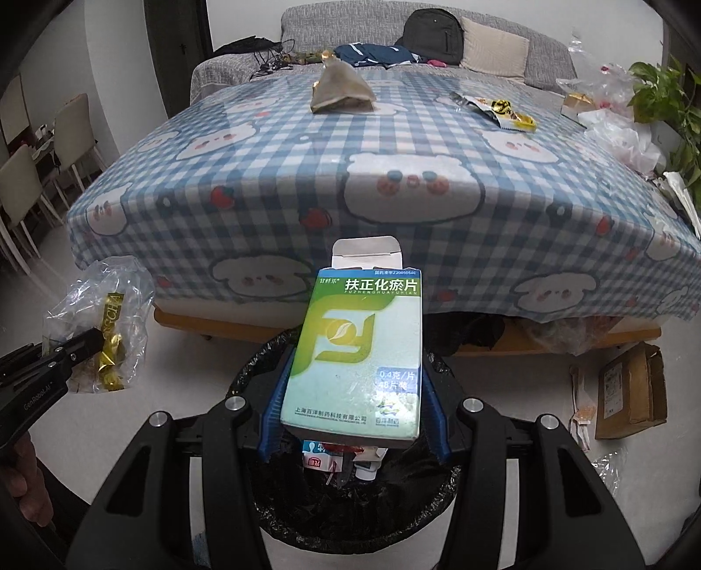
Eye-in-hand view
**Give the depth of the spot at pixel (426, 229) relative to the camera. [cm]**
Maybe 20.6 cm.

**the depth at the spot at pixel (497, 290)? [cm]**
Estimated at 26.2 cm.

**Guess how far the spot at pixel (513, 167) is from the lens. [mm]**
Approximately 192 mm.

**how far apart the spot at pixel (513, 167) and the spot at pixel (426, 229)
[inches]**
About 4.0 in.

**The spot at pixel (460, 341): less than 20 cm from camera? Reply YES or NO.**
NO.

